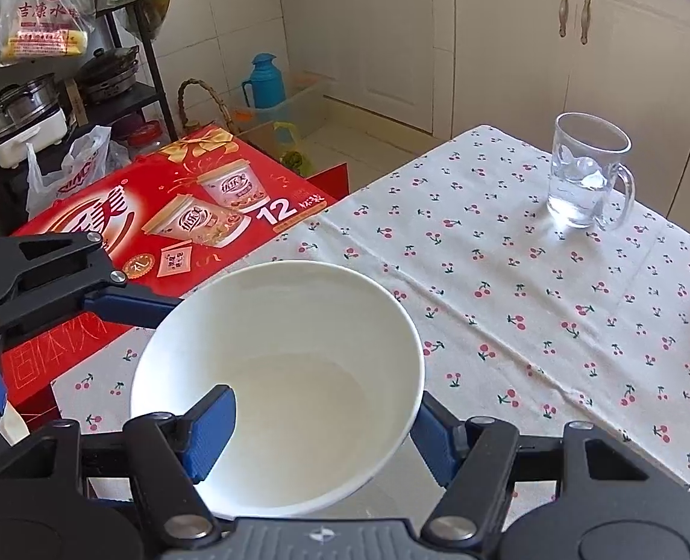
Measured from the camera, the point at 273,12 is 1603 millimetres away.
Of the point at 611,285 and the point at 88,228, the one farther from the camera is the point at 88,228.
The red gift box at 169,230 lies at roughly 495 millimetres from the camera.
